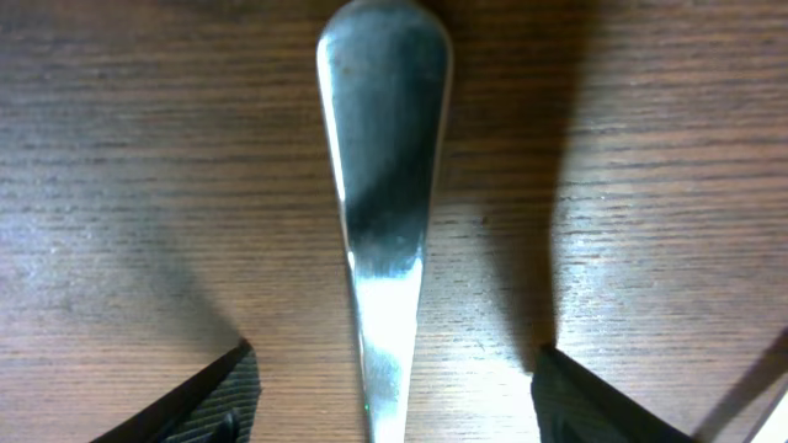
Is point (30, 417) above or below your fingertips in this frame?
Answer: below
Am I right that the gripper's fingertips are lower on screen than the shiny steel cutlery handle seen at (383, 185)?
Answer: yes
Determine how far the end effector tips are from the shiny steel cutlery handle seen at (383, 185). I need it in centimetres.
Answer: around 5.0 centimetres
